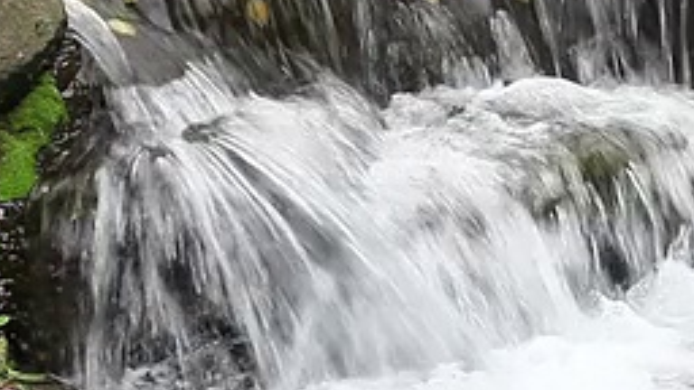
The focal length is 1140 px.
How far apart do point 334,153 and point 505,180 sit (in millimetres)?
519

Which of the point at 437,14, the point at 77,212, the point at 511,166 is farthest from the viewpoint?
the point at 437,14

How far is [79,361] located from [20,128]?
0.60m

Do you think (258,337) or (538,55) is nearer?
(258,337)

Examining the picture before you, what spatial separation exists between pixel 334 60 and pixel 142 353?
1392mm

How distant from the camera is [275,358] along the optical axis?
3.02m

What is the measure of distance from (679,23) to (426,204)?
5.81ft

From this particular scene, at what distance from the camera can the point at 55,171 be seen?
3.01 meters

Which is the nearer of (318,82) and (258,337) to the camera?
(258,337)

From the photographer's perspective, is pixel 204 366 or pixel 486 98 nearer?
pixel 204 366

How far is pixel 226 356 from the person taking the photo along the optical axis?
9.84ft

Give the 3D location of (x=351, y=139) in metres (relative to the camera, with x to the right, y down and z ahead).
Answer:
(0.02, -0.17, 3.56)

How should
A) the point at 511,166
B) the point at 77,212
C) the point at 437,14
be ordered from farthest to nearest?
the point at 437,14 → the point at 511,166 → the point at 77,212

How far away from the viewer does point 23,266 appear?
2.89 metres

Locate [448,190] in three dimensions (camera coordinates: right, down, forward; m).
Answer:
(0.30, -0.01, 3.39)

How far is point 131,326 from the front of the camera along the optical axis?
298 centimetres

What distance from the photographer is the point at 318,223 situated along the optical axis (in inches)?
124

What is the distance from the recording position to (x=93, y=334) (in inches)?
117

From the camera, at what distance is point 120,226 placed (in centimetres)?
298

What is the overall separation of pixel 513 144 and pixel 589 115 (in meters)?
0.45

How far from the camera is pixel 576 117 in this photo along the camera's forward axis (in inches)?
153

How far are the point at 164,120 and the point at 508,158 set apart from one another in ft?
3.40

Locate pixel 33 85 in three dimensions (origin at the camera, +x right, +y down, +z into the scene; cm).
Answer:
(-78, -28, 305)
